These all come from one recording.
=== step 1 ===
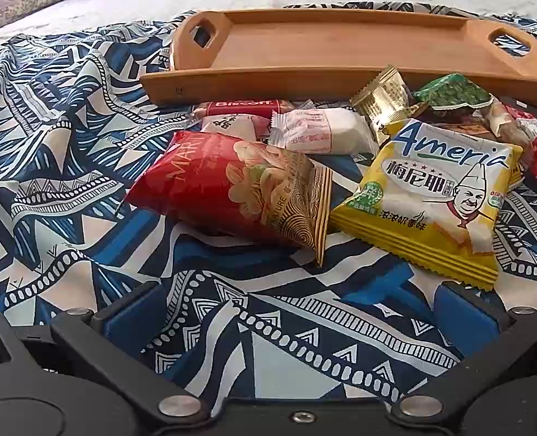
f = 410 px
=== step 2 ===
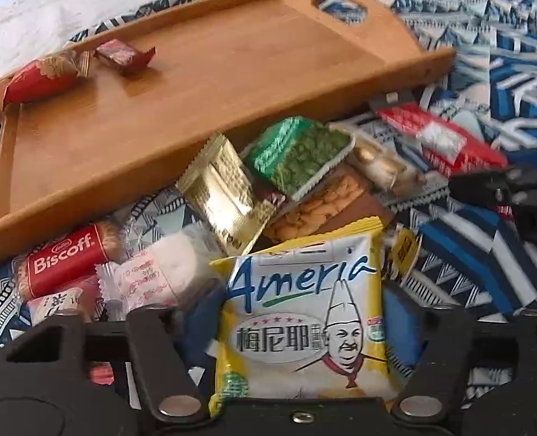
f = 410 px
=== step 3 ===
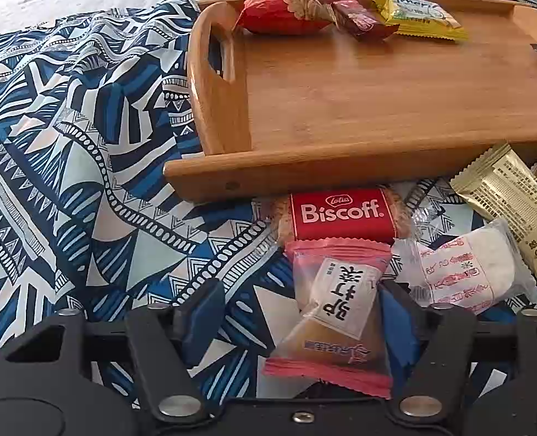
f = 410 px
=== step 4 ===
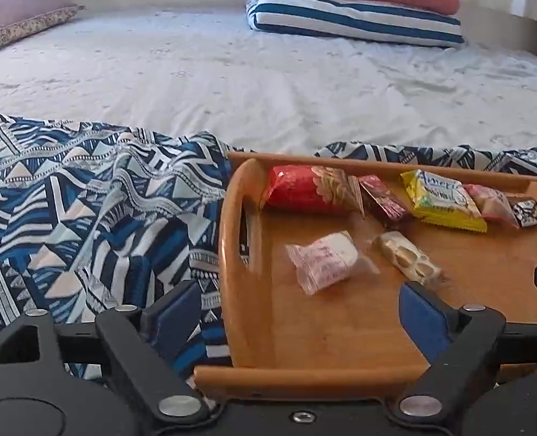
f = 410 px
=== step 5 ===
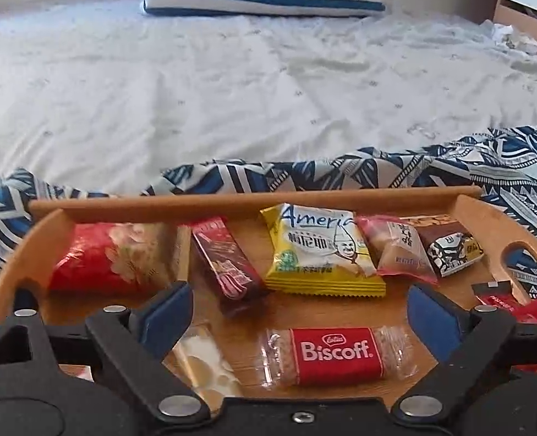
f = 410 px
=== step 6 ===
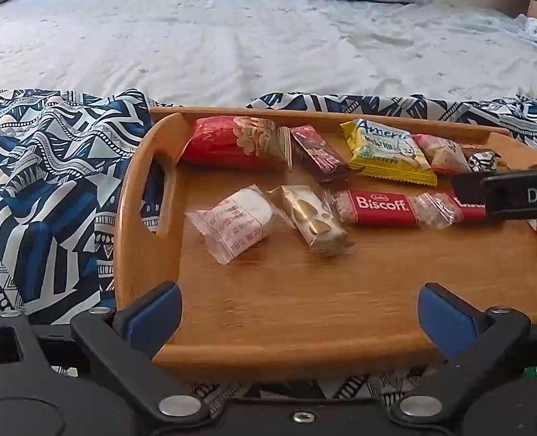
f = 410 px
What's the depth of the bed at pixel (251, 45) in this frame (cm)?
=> Approx. 60.3 centimetres
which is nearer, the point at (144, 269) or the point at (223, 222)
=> The point at (144, 269)
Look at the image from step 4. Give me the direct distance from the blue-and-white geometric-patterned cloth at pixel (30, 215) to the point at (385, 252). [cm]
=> Approx. 30.2 centimetres
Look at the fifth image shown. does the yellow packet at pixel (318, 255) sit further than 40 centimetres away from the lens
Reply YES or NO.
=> NO
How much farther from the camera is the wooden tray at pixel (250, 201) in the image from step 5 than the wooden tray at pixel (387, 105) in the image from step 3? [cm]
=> 4.6 centimetres
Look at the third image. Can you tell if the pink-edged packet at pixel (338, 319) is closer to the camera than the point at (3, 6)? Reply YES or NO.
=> YES
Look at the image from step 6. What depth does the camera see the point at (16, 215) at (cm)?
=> Approx. 22.2 centimetres
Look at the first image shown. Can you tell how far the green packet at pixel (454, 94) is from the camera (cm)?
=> Approx. 23.6 centimetres
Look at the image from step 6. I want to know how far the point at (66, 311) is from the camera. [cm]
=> Approx. 21.0 centimetres
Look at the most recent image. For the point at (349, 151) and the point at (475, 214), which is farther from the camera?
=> The point at (349, 151)
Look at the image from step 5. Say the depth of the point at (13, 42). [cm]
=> Approx. 70.9 centimetres
